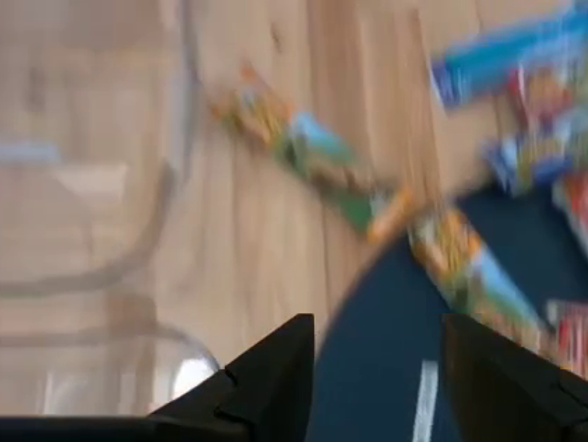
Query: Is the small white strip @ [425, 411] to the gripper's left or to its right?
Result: right
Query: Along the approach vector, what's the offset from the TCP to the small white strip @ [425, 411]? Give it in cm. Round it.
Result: 11 cm
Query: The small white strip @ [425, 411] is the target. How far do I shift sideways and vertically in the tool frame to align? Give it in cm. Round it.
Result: 4 cm right; 11 cm down
